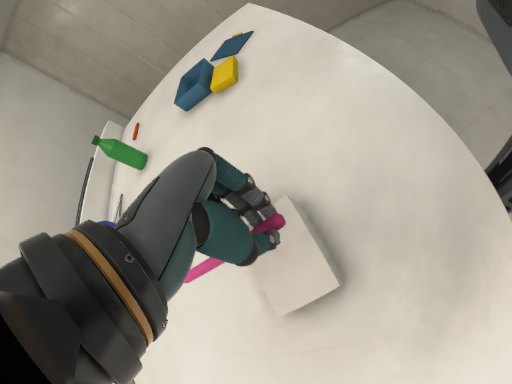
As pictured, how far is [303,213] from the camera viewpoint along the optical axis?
0.869 ft

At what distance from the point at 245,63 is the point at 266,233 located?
521mm

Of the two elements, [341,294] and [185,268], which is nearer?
[185,268]

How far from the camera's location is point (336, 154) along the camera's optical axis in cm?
27.1

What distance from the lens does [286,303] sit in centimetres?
21.2

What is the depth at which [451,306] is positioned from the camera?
126 millimetres

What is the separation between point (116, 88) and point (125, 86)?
98 mm

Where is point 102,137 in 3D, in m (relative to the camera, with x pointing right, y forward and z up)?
(-0.940, 0.982, 0.334)

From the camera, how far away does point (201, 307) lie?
0.325 metres

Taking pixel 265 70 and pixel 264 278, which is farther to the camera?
pixel 265 70

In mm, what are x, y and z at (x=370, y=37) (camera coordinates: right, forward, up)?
(1011, 1248, 1364)

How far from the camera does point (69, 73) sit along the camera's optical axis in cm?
111.2

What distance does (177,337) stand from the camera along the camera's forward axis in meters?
0.336

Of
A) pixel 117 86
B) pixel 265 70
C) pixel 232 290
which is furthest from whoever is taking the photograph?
pixel 117 86

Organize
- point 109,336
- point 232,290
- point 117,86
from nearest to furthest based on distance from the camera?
point 109,336 → point 232,290 → point 117,86

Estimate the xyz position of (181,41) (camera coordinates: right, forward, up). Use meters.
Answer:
(-0.646, 1.363, 1.304)

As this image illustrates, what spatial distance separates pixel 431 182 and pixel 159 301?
0.279 metres

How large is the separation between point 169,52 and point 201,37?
1.024 ft

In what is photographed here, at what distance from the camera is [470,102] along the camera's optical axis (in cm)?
68.4

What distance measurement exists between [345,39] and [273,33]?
1.525m

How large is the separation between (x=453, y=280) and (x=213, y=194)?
0.919ft

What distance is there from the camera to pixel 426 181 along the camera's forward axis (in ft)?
0.616

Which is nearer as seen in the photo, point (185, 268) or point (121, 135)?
point (185, 268)
